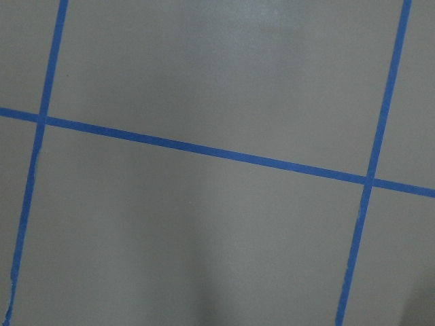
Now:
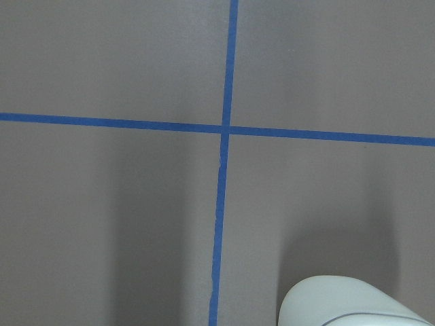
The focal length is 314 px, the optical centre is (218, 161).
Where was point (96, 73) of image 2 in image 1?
[244, 105]
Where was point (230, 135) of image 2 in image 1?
[373, 187]
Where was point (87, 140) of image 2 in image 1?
[227, 174]
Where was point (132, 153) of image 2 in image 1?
[272, 193]
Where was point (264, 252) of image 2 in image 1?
[388, 305]
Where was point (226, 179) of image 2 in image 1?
[363, 231]
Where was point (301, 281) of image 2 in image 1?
out of view
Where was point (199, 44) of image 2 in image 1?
[355, 89]
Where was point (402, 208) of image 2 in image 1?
out of view
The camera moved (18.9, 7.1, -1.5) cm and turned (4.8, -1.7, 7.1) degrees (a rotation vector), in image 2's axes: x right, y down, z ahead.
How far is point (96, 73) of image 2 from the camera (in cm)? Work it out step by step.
In image 1: (244, 105)
Lens distortion: small
With the camera's turn undone = (244, 105) rotated by (-4.8, 1.7, -7.1) degrees = (248, 128)
Shift in x = 248 - 96 = 152 px
Pixels from centre = 248 - 218 = 30 px
Depth = (focal length * move right - pixels from centre * move ahead) / shift = (314 * 18.9 - 30 * (-1.5)) / 152 = (5934.6 - (-45)) / 152 = 5979.6 / 152 = 39.3 cm
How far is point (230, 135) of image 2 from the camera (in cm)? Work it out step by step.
In image 1: (373, 187)
Lens distortion: small
With the camera's turn undone = (373, 187) rotated by (-4.8, 1.7, -7.1) degrees = (390, 194)
Shift in x = 390 - 230 = 160 px
Pixels from centre = 390 - 218 = 172 px
Depth = (focal length * move right - pixels from centre * move ahead) / shift = (314 * 18.9 - 172 * (-1.5)) / 160 = (5934.6 - (-258)) / 160 = 6192.6 / 160 = 38.7 cm
